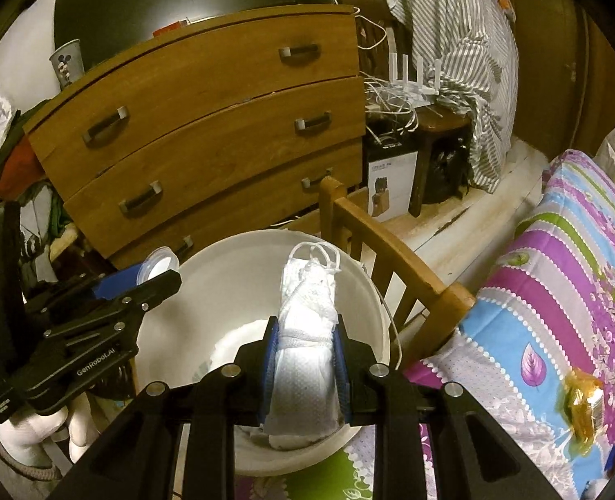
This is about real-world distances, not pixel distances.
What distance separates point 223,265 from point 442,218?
991 millimetres

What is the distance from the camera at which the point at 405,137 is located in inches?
29.96

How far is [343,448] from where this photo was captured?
16.0 centimetres

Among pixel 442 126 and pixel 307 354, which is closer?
pixel 307 354

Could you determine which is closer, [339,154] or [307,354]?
[307,354]

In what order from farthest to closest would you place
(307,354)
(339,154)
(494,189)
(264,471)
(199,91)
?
(494,189) → (339,154) → (199,91) → (264,471) → (307,354)

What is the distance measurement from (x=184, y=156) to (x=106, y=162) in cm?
17.4

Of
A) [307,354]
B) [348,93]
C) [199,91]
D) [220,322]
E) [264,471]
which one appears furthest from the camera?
[348,93]

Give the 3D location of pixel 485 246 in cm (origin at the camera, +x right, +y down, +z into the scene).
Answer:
(74.5, -2.4, 86.4)

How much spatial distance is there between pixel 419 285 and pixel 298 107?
48.4 centimetres

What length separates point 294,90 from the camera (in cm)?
48.9

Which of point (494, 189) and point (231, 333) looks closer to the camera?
point (231, 333)

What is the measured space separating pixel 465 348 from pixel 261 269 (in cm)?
25.4

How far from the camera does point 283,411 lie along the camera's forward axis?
8.5 cm

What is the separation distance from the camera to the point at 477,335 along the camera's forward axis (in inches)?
8.11

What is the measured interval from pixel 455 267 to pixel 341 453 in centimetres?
85.9

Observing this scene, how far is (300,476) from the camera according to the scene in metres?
0.147

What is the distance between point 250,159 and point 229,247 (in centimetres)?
33.8

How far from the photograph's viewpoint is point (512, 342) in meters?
0.182

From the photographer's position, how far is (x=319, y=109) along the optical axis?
1.810ft

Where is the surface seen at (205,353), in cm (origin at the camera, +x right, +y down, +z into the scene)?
(-14.6, 14.7, 31.9)

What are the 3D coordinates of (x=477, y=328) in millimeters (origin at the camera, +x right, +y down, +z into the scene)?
(180, 80, 213)

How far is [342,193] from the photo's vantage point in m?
0.329
